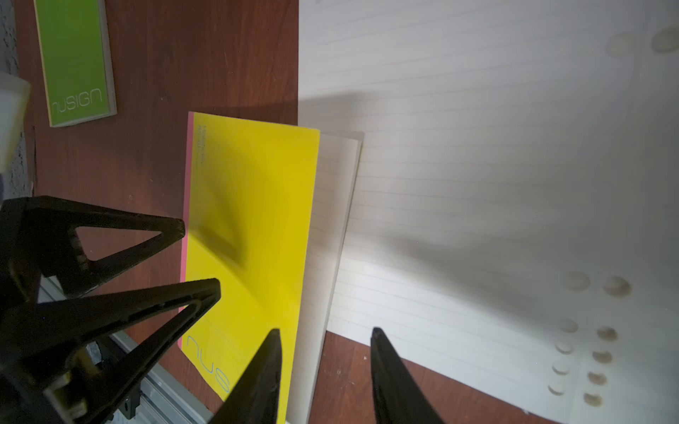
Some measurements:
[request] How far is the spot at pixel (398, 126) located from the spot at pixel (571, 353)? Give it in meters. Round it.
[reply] 0.13 meters
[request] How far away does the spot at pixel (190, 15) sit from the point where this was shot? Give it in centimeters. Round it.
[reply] 18 centimeters
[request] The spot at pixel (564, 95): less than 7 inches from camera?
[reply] Yes
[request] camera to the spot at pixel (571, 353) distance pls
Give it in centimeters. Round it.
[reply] 11 centimeters
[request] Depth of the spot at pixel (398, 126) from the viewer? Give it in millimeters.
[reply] 125 millimeters
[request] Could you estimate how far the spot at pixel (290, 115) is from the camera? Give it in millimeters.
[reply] 153 millimeters
